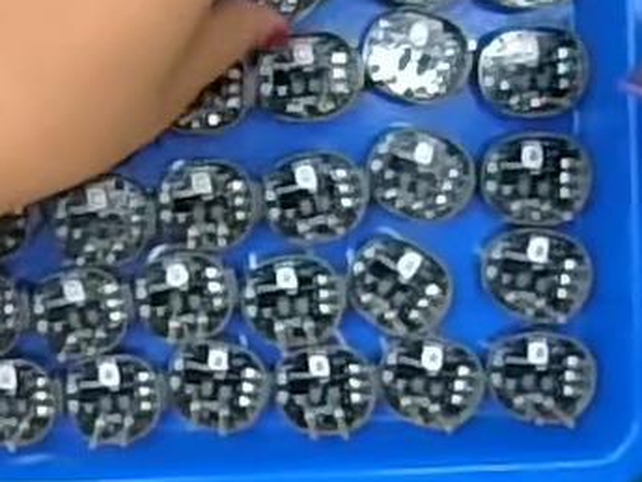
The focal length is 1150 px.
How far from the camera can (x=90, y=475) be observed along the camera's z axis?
0.32 meters

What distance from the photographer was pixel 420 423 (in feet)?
1.09

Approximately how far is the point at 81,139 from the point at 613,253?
0.16 m

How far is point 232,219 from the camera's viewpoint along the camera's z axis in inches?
12.64

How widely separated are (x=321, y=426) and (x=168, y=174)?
0.08 m

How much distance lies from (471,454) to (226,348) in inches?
2.89

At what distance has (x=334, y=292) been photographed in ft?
1.07

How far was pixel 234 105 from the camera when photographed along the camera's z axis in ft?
1.04

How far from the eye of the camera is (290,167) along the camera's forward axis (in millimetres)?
321

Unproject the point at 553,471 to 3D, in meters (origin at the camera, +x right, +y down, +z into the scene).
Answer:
(0.062, 0.063, 0.330)

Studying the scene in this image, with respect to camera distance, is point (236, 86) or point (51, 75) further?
point (236, 86)

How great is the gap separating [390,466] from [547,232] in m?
0.08

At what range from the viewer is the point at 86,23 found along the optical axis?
0.22 metres

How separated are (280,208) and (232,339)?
1.55 inches

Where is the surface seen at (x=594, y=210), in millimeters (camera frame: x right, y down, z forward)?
(73, -9, 328)

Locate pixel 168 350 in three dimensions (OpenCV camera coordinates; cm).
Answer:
(-4.3, 3.1, 32.3)

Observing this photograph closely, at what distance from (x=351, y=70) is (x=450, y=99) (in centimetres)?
2.8

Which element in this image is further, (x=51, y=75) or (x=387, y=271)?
(x=387, y=271)

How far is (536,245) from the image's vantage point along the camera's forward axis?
0.33 m

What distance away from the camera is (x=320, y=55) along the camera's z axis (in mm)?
318

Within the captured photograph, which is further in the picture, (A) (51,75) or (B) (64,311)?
(B) (64,311)
